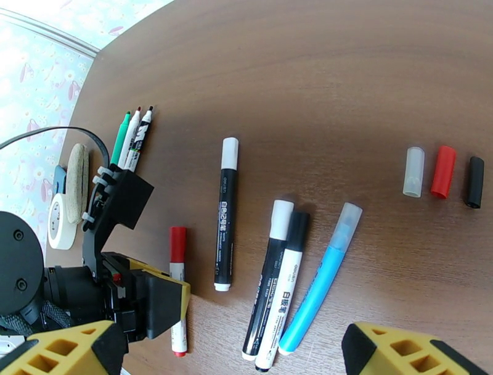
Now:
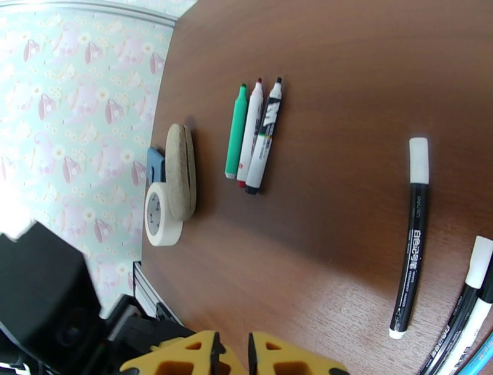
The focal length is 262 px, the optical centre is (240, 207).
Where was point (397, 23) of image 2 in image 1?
[240, 59]
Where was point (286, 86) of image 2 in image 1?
[156, 112]
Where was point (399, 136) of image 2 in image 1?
[220, 141]
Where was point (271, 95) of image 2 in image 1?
[143, 119]
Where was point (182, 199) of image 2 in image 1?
[76, 204]
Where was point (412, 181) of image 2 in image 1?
[222, 167]
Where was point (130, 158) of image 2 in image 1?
[41, 176]
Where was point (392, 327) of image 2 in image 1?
[216, 281]
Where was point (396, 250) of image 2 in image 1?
[215, 222]
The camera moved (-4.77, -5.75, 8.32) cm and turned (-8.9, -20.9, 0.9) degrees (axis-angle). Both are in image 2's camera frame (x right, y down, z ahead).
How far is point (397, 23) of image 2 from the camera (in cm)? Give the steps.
Same point in image 1: (240, 59)
Lens distortion: too large to triangulate
Depth by eye ≈ 14.4 cm
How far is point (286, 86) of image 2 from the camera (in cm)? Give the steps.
Same point in image 1: (156, 112)
Lens distortion: too large to triangulate
Depth by eye ≈ 25.6 cm
